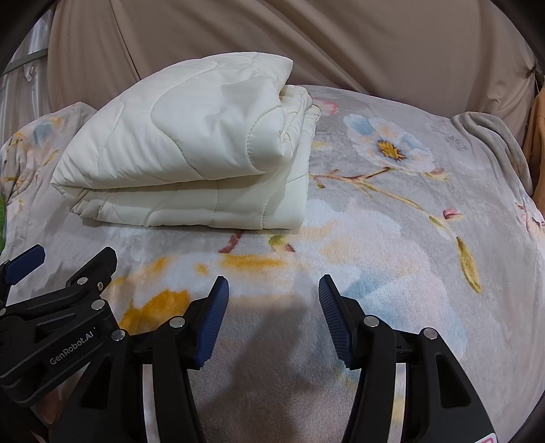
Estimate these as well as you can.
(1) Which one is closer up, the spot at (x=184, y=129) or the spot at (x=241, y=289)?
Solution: spot at (x=184, y=129)
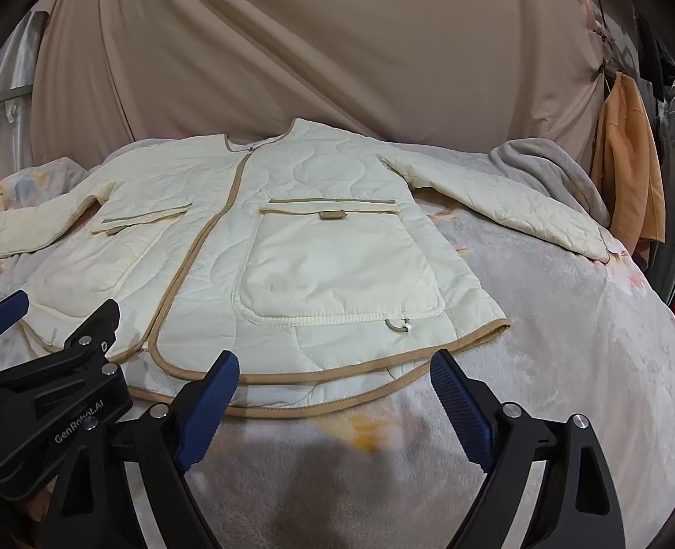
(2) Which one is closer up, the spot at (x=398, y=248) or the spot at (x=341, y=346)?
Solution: spot at (x=341, y=346)
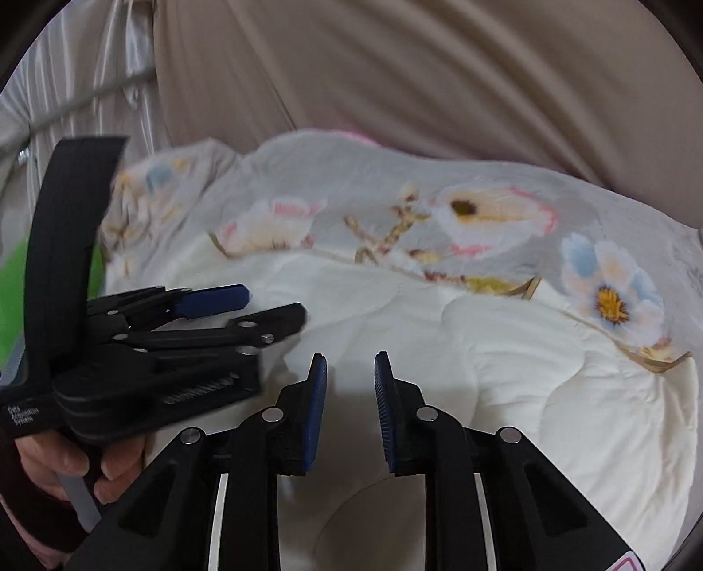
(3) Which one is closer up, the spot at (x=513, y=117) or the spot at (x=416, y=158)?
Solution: spot at (x=513, y=117)
